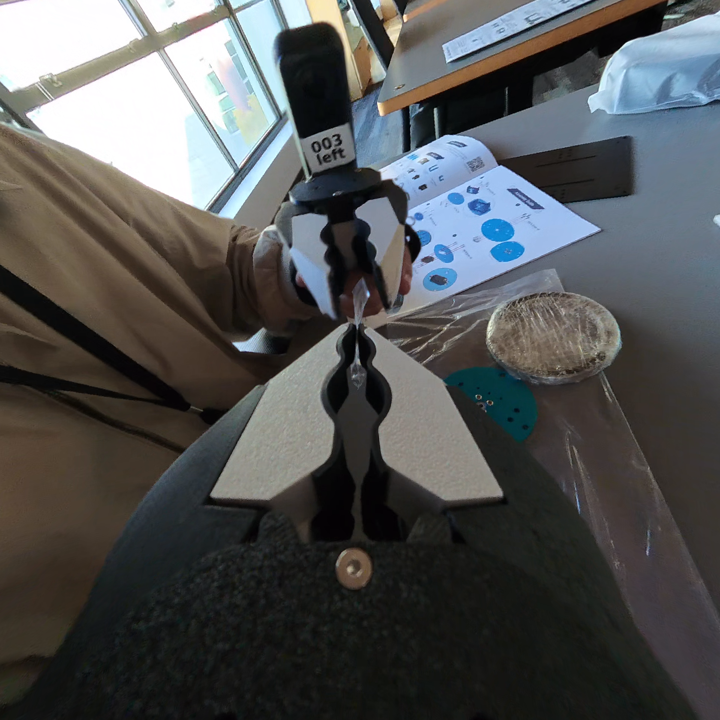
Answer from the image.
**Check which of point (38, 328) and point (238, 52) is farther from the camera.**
Point (238, 52).

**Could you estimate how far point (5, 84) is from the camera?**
1.28 m.

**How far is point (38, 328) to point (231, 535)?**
0.29 m.

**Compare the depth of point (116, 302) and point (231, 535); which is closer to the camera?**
Point (231, 535).

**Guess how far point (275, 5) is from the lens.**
3.28 m.

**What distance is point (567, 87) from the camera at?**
2.07 m.

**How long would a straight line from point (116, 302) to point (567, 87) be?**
3.03 m.

